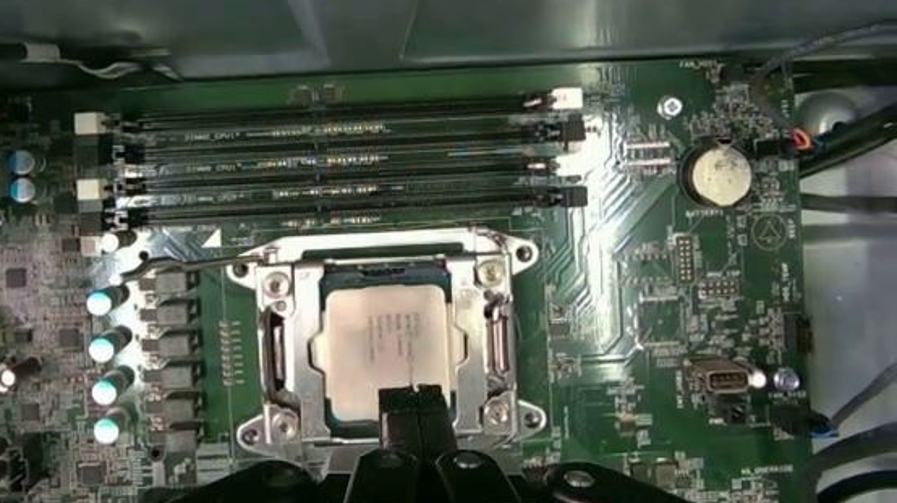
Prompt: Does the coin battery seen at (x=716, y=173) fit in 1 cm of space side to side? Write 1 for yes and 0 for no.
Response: 0

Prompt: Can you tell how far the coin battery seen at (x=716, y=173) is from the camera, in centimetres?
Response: 21.0 cm.

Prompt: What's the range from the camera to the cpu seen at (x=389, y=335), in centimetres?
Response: It's about 20.5 cm away.

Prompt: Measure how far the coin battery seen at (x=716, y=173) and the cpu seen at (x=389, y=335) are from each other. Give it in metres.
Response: Close to 0.119 m.

